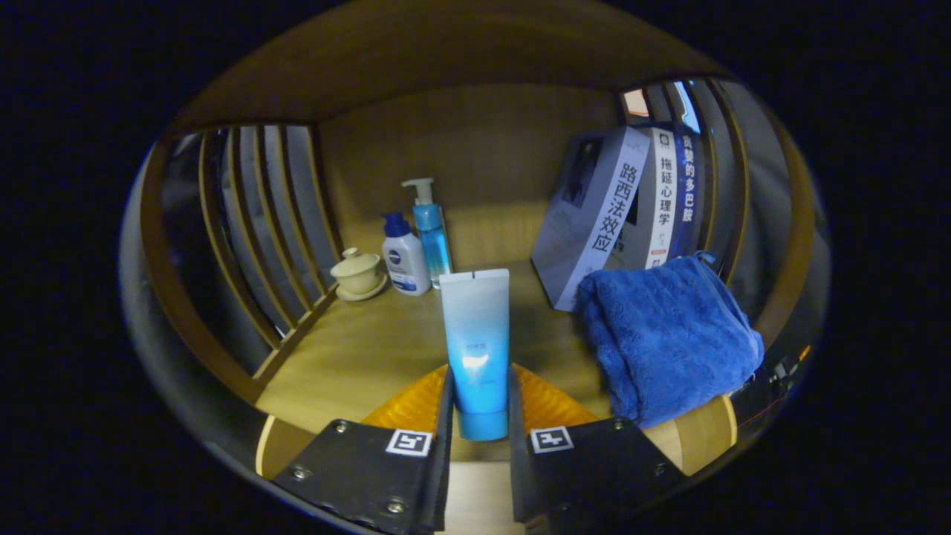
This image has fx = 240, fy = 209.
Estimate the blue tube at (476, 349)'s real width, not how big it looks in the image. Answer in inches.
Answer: 1.3 inches
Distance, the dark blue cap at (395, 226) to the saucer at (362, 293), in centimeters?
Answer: 13.2 centimeters
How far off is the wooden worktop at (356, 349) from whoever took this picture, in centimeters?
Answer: 24.7 centimeters
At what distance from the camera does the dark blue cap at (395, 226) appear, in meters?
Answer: 0.294 meters
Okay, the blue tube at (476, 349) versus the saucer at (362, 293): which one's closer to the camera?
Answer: the blue tube
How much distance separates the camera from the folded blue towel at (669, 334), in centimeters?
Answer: 14.4 centimeters
